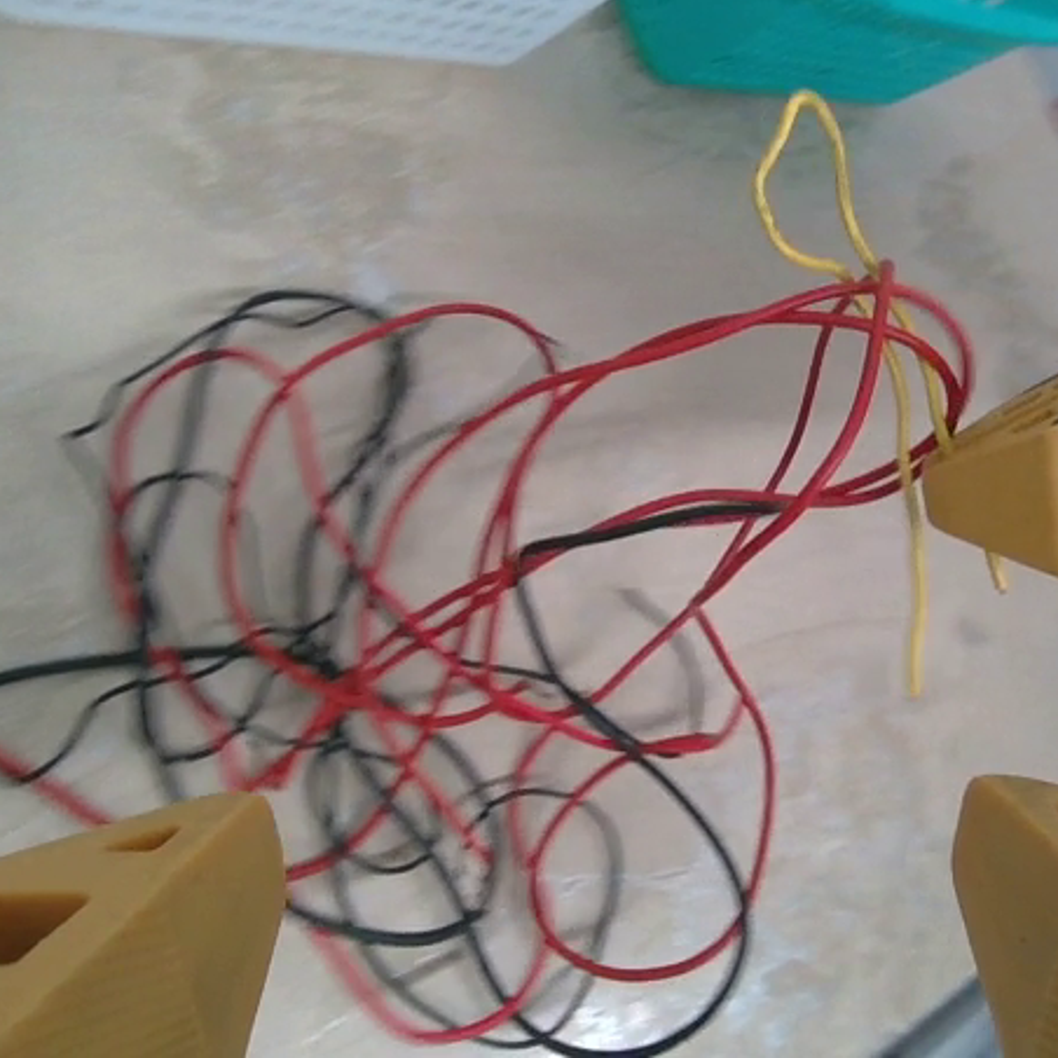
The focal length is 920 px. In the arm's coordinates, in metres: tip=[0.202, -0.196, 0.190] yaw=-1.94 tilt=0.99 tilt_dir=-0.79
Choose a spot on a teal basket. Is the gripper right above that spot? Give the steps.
Teal basket: pixel (857, 17)
Going straight down, the gripper lands at: (237, 856)
Offset right in the picture ~ 0.175 m
Offset up in the picture ~ 0.325 m
Picture right, in the arm's axes = (cos(yaw), sin(yaw)) = (cos(-1.94), sin(-1.94)) = (-0.361, -0.933)
Picture up, in the arm's axes = (-sin(yaw), cos(yaw)) = (0.933, -0.361)
Move = offset right * picture right + offset up * picture up = 0.175 * (-0.361, -0.933) + 0.325 * (0.933, -0.361) = (0.240, -0.281) m
Target = tip + move = (0.202, -0.196) + (0.240, -0.281) = (0.442, -0.477) m
Length of the move = sqrt(0.240**2 + (-0.281)**2) = 0.370 m
Lined up (within 0.02 m)? 0.370 >= 0.02, so no
